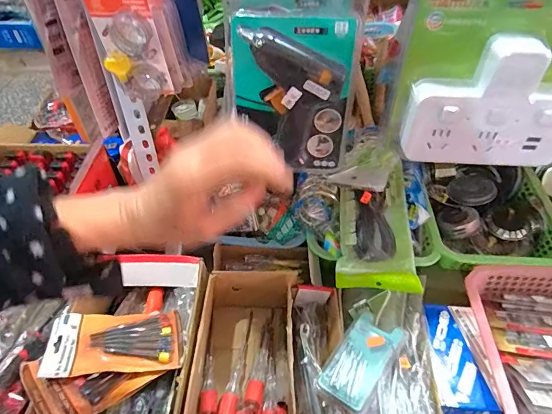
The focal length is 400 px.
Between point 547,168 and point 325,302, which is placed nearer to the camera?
point 325,302

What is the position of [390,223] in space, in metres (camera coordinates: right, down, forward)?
(0.177, 0.026, 0.622)

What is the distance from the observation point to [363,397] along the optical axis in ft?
1.589

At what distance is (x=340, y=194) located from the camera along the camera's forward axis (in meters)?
0.635

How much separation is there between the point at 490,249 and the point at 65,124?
882 mm

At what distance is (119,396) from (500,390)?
490 millimetres

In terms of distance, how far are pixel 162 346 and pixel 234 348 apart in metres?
0.129

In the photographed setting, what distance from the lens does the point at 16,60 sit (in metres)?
1.913

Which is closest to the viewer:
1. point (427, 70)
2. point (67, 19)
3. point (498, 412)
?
point (427, 70)

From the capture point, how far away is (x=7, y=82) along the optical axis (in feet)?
6.448

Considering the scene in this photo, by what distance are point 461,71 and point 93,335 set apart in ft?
1.709

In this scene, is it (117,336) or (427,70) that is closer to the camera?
(427,70)

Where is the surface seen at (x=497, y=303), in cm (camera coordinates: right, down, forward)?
(33.4, 14.7, 60.9)

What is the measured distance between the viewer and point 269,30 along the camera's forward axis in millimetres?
367

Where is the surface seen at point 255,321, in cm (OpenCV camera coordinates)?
(-3.4, 18.5, 63.8)

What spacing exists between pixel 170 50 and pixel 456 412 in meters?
0.575

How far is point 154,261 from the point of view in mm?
617

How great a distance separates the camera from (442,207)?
75.6 centimetres

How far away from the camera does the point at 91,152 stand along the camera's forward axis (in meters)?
0.647

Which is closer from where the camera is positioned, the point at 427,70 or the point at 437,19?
the point at 437,19

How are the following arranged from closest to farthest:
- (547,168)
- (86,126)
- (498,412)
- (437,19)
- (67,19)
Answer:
(437,19)
(67,19)
(498,412)
(86,126)
(547,168)

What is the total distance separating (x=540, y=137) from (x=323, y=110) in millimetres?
199

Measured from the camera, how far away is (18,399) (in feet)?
1.498
